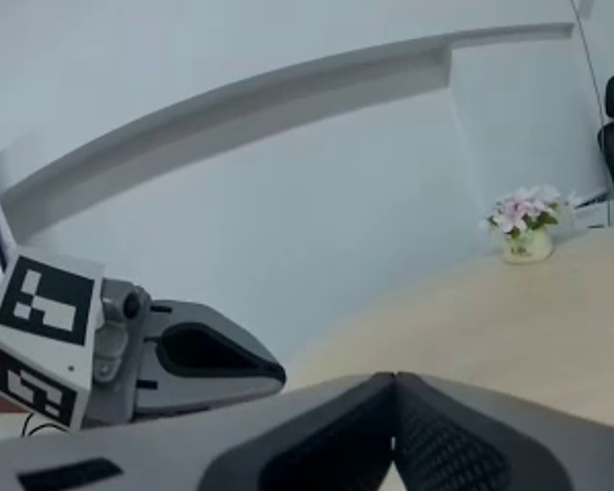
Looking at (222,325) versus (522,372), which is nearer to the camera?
(222,325)

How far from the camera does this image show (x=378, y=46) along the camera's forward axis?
0.878 meters

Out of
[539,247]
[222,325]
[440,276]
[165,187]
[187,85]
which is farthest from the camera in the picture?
[165,187]

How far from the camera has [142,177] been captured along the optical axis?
110.1cm

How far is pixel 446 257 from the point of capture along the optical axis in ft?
3.570

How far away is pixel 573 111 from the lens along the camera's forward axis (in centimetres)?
89.6

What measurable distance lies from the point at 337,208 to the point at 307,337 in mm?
485

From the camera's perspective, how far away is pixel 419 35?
0.857 metres

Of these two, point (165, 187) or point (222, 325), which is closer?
point (222, 325)

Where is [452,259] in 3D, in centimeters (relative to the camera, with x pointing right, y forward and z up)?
(54.9, 108.8, -6.2)

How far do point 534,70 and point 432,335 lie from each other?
1.142m

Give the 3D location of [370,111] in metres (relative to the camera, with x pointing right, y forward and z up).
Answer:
(0.214, 1.040, 0.483)

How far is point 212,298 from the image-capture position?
1.138 metres

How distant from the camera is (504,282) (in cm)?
58.1

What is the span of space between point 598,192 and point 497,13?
88.0 cm

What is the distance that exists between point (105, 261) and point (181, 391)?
1.163 meters

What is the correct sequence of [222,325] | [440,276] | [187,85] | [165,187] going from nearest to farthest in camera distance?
[222,325] → [440,276] → [187,85] → [165,187]

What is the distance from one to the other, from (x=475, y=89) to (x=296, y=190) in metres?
0.755

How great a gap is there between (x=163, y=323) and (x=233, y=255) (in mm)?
907

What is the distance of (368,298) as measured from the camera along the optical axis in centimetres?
111.8

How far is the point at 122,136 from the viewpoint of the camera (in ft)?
3.317

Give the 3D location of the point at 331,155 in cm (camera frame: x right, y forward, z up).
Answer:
(7.9, 106.7, 31.7)

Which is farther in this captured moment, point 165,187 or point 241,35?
point 165,187
